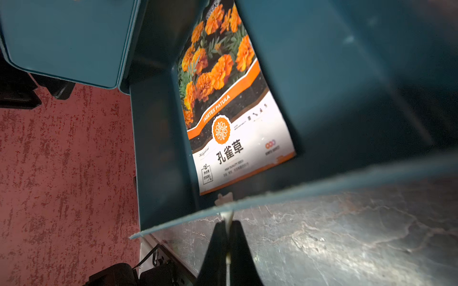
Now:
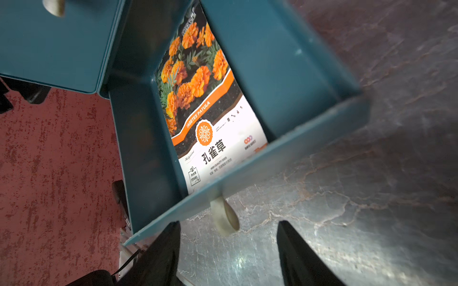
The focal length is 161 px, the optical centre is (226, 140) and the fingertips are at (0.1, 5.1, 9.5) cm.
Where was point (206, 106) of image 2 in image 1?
[225, 101]
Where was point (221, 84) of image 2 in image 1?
[244, 76]
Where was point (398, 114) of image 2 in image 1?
out of view
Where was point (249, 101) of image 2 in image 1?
[276, 98]
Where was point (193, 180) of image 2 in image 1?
[205, 178]
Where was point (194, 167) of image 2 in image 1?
[207, 165]
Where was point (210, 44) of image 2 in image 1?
[236, 30]
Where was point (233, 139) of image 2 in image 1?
[252, 141]
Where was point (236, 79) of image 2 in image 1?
[262, 71]
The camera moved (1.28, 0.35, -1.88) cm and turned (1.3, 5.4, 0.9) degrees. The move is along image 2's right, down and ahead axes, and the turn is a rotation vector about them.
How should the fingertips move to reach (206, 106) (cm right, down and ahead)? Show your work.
Match in image 1: (225, 101)
Lens distortion: small
Without the rotation = (225, 101) rotated by (-1.3, -5.4, -0.9) degrees = (209, 105)
Disparity in x = 209 - 206 = 3 px, too small to triangulate
Depth by eye ≈ 15.9 cm
Right of the camera ≈ -2.0 cm
Down from the camera ≈ -3.1 cm
Offset = (right, down, depth) - fingertips = (-2.0, -3.1, 15.9) - (0.1, 5.1, 9.5) = (-2.1, -8.2, 6.4) cm
Is that point where the fingertips would close? no
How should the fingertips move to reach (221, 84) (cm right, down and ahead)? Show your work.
Match in image 1: (244, 76)
Lens distortion: small
Without the rotation = (244, 76) rotated by (-1.3, -5.4, -0.9) degrees = (228, 80)
Disparity in x = 228 - 221 = 7 px, too small to triangulate
Depth by eye ≈ 14.7 cm
Right of the camera ≈ -0.5 cm
Down from the camera ≈ -4.8 cm
Offset = (right, down, depth) - fingertips = (-0.5, -4.8, 14.7) - (0.1, 5.1, 9.5) = (-0.6, -9.9, 5.2) cm
Is that point where the fingertips would close? no
